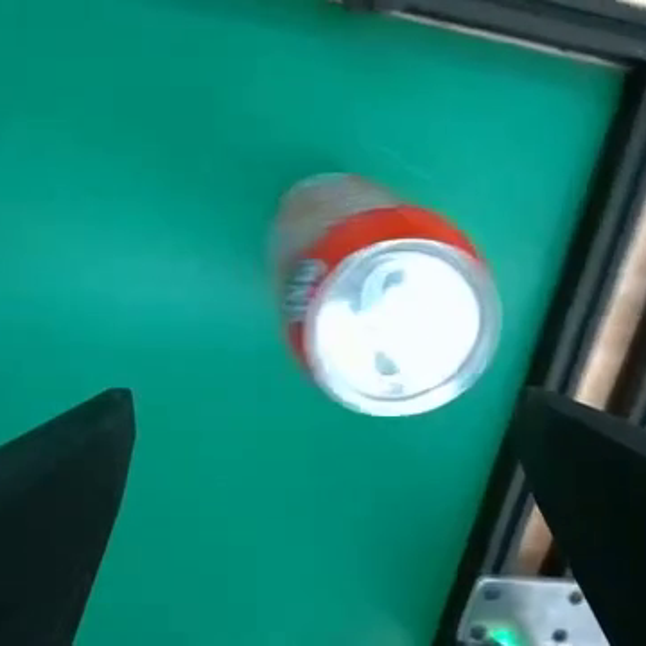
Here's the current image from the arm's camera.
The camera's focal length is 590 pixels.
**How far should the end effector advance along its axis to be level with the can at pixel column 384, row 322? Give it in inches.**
2.4 in

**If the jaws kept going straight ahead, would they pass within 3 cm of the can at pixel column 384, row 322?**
yes

